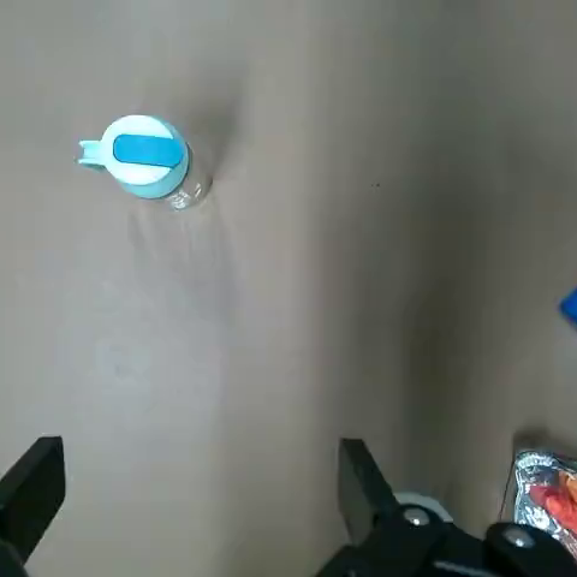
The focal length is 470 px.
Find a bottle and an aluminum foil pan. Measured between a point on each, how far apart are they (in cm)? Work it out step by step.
Bottle: at (143, 150), depth ≈ 35.9 cm
Aluminum foil pan: at (561, 493), depth ≈ 57.2 cm
Difference in the image plane ≈ 59.6 cm
Depth difference = 57.2 - 35.9 = 21.3 cm
Total distance = sqrt(difference in the image plane^2 + depth difference^2) = sqrt(59.6^2 + 21.3^2) = 63.3 cm
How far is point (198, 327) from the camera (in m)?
0.579
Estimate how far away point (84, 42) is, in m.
0.536
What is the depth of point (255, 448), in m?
0.599
